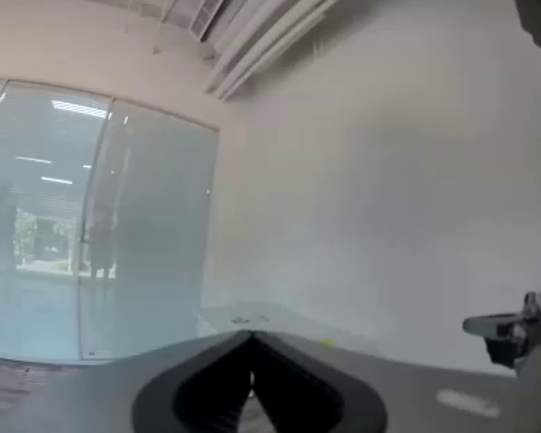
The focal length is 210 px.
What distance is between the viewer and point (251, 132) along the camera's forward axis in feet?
6.636

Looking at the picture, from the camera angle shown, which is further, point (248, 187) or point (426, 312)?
point (248, 187)

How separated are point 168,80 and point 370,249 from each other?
214.0 cm

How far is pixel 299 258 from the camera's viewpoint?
4.181ft

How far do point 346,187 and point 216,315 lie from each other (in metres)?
1.009

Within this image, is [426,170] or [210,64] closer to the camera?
[426,170]

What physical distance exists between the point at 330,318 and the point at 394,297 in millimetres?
362

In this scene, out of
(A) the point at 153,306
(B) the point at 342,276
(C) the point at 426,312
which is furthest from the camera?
(A) the point at 153,306

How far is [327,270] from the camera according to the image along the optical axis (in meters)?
1.115

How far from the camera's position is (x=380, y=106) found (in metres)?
1.011

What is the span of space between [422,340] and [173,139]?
7.027ft

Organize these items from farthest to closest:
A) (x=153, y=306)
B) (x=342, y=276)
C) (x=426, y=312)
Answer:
(x=153, y=306) > (x=342, y=276) > (x=426, y=312)

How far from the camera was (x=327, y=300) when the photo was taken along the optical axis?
107.5 cm

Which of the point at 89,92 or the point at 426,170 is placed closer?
the point at 426,170

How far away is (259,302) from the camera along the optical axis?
1.380 meters

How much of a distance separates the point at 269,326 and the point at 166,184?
4.566 ft

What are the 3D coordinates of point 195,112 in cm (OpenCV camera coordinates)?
(-69.1, -101.2, 183.7)

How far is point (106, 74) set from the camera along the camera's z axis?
1.307m

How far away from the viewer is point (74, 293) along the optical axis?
112.0cm

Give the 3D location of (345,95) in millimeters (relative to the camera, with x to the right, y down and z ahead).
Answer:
(477, -756, 1218)

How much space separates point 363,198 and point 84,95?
7.066 feet

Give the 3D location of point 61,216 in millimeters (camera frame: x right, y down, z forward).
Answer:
(-1514, -36, 1112)

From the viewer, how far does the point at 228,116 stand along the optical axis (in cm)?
206.0
